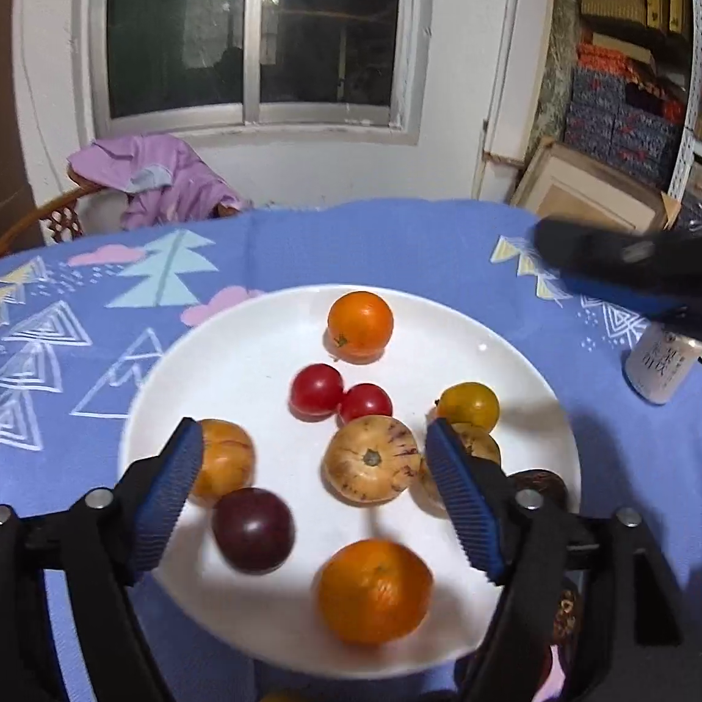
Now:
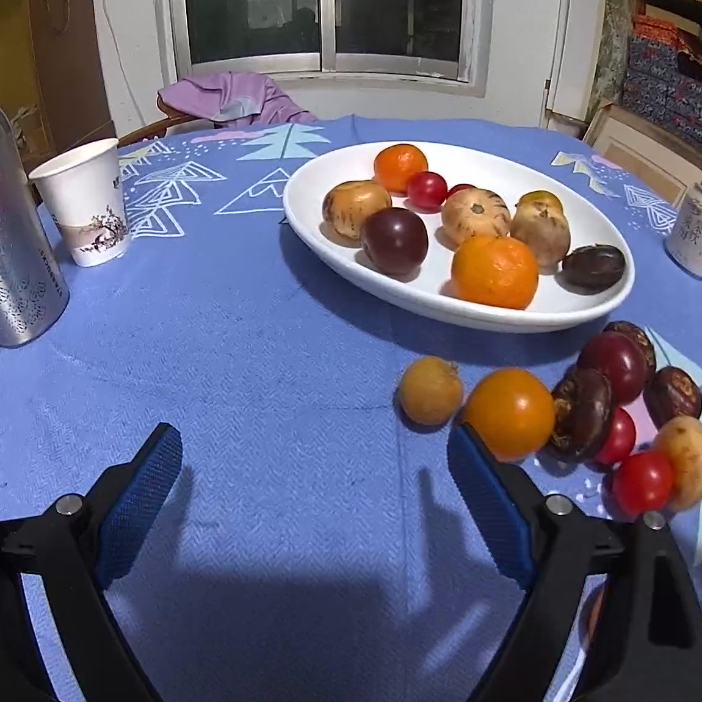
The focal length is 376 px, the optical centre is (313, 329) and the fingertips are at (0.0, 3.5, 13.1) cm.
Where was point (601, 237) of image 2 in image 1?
[545, 435]
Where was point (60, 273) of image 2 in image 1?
out of view
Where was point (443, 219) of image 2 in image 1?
[328, 464]
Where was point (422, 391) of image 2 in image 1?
out of view
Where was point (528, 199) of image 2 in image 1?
[449, 412]
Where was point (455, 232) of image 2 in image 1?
[340, 489]
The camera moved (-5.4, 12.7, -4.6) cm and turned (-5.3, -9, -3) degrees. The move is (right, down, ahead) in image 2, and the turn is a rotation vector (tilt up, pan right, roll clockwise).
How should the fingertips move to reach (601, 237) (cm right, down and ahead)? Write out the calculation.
Same point in image 1: (545, 435)
Lens distortion: too large to triangulate
Depth ~ 22.3 cm
Right of the camera ~ 22.5 cm
Down from the camera ~ -7.2 cm
Offset = (right, down, depth) - fingertips = (22.5, -7.2, 22.3) - (0.0, 3.5, 13.1) = (22.5, -10.7, 9.2) cm
If I closed now, would that point be between the fingertips? no
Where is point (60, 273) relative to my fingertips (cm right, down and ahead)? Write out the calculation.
Same point in image 1: out of view, so can't triangulate
Depth ~ 21.5 cm
Right of the camera ~ -17.5 cm
Down from the camera ~ -3.8 cm
Offset = (right, down, depth) - fingertips = (-17.5, -3.8, 21.5) - (0.0, 3.5, 13.1) = (-17.5, -7.3, 8.4) cm
If I closed now, would that point be between the fingertips? no
